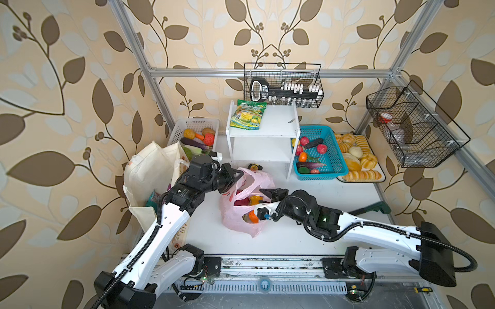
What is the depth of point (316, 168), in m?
1.059
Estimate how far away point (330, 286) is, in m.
0.714
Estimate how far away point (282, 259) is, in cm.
78.0
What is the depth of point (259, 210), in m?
0.586
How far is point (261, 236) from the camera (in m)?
0.729
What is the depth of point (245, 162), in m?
1.052
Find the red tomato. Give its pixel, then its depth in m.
(209, 138), 1.091 m
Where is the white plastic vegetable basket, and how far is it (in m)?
(176, 135), 1.115 m
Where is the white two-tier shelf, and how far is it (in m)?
(270, 144), 0.962 m
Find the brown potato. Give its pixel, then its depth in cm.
(188, 134), 113.9 cm
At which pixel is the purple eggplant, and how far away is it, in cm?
(186, 141), 113.6 cm
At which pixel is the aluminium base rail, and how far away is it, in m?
(237, 274), 0.739 m
